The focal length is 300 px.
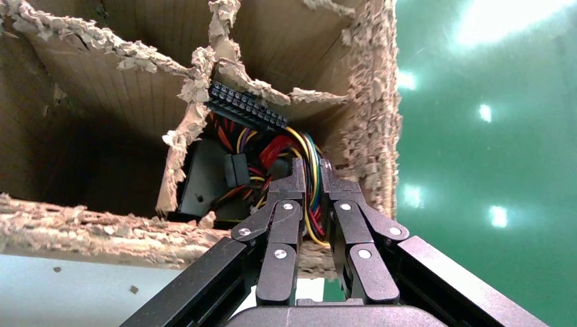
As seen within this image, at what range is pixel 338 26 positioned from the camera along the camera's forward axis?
21.7 cm

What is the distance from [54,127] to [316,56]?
20.5 centimetres

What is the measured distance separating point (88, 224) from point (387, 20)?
192 millimetres

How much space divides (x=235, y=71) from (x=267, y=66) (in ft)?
0.35

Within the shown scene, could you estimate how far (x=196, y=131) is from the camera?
0.478ft

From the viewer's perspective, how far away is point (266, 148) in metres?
0.20

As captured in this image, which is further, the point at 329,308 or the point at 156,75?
the point at 156,75

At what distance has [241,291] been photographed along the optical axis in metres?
0.09

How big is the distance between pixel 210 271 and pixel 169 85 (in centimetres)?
12.1

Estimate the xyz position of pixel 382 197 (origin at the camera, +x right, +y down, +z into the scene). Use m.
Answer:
(0.049, 0.017, 0.158)

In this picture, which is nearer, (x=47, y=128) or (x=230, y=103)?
(x=230, y=103)

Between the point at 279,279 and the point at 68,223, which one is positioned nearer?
the point at 279,279

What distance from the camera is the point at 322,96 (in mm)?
189

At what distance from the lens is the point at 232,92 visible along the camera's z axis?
15.9 cm

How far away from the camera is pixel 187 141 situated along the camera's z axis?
5.51 inches

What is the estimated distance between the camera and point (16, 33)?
0.465ft

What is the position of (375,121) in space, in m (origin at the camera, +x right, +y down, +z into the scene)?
(0.050, -0.026, 0.173)
